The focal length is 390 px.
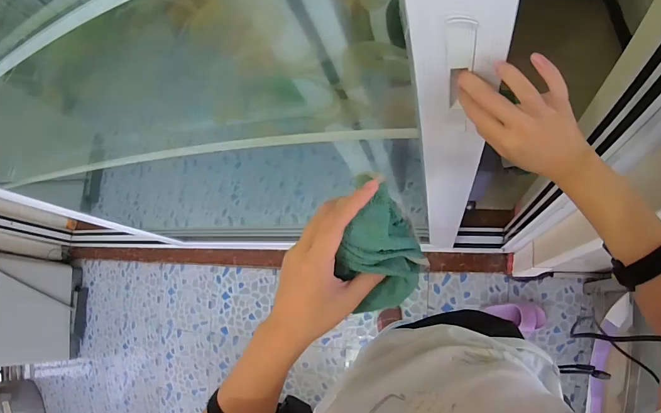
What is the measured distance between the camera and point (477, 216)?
4.936ft

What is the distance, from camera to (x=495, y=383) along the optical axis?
345mm

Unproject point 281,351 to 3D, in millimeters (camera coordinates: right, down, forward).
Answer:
(-42, 122, 309)

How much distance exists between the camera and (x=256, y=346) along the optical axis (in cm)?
32.5

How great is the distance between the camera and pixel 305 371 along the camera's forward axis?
137.2 cm

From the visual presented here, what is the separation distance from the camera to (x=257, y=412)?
1.054ft

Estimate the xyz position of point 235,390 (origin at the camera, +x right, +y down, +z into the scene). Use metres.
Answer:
(-0.089, 0.167, 0.320)

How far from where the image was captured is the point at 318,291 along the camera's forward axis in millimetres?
296

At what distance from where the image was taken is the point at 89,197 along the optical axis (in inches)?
69.83

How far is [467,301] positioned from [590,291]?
20.09 inches

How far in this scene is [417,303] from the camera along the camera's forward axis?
1349 millimetres

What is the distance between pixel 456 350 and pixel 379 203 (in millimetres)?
229

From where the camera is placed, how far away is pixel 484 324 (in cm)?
45.0

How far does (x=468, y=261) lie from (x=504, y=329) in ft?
3.077

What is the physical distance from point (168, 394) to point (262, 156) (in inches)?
46.24

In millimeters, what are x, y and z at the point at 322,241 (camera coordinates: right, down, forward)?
(-6, 26, 292)
